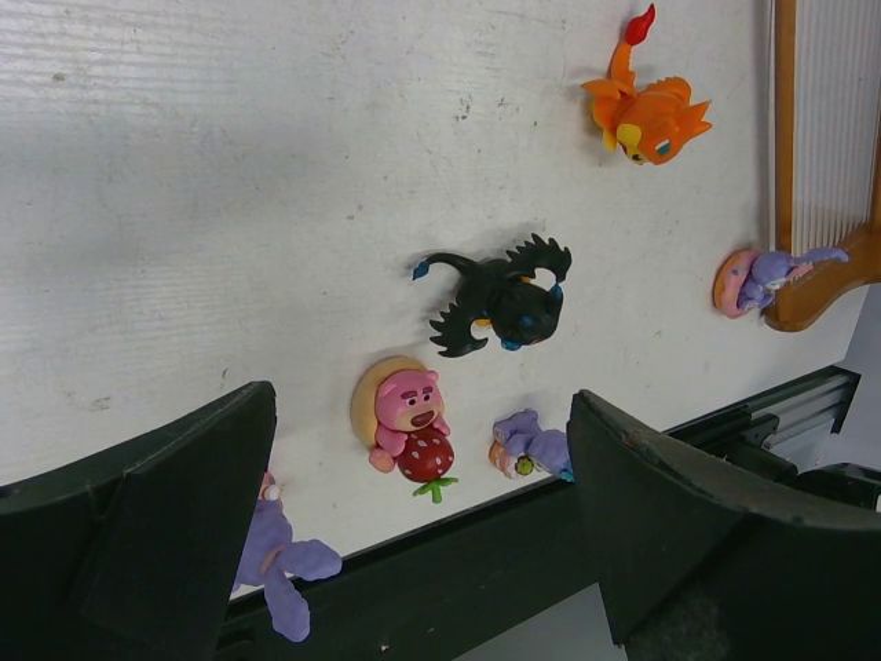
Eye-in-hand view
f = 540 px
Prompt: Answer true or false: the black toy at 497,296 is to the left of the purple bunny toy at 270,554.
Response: False.

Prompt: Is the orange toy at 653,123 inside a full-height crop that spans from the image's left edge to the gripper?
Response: No.

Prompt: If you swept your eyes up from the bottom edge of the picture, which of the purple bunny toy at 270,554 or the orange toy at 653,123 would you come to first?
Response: The purple bunny toy.

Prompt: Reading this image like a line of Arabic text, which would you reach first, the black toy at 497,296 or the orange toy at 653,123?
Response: The orange toy.

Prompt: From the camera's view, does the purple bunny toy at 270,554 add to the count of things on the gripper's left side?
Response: Yes.

